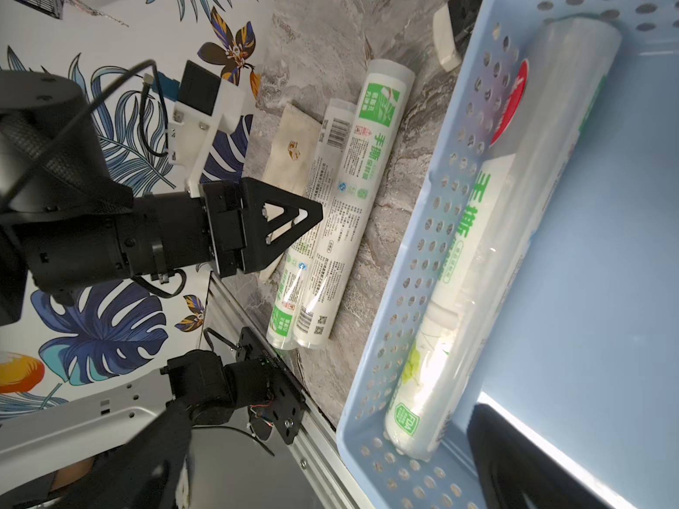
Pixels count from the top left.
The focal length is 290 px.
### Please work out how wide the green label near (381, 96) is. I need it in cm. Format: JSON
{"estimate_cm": 3.5}

